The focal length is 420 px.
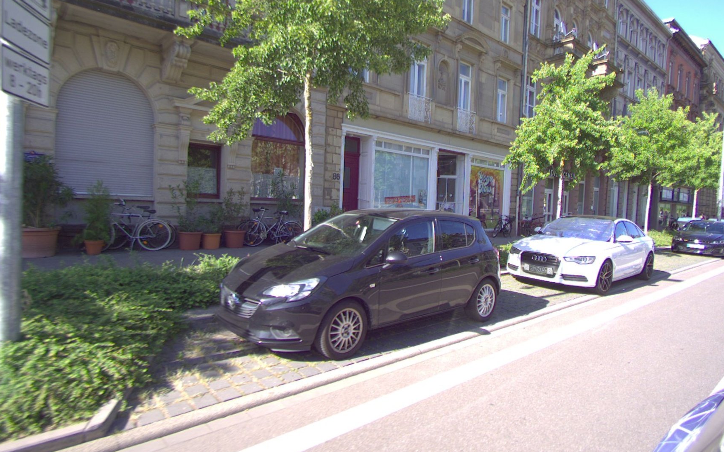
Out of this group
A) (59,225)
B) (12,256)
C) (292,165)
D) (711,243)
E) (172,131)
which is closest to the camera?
(12,256)

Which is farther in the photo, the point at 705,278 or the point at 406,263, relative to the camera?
the point at 705,278

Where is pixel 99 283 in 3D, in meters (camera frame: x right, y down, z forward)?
(-3.02, 0.64, 4.75)

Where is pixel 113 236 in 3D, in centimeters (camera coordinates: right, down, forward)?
(-531, 21, 885)

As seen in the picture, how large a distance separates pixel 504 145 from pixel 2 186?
18.5 m

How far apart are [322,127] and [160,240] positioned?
576cm

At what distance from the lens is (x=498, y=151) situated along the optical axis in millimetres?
19798

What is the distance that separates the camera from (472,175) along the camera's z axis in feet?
61.2

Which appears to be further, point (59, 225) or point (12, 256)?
point (59, 225)

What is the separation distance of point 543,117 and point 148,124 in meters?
11.6

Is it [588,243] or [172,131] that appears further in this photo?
[172,131]

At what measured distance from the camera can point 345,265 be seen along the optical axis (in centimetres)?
431

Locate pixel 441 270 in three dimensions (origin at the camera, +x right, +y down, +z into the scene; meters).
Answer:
(0.97, 0.52, 5.17)

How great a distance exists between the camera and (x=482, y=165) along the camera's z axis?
19.5 m

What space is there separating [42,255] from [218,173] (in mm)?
4558

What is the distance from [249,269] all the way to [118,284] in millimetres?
2071

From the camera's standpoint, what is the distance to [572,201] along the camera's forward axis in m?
25.8

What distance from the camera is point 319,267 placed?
4.25 meters

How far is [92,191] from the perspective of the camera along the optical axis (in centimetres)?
927

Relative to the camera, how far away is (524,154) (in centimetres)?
1379

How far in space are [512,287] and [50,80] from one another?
303 inches

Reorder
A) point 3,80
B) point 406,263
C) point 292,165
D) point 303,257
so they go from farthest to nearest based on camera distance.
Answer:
1. point 292,165
2. point 406,263
3. point 303,257
4. point 3,80

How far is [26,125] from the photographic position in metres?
8.26
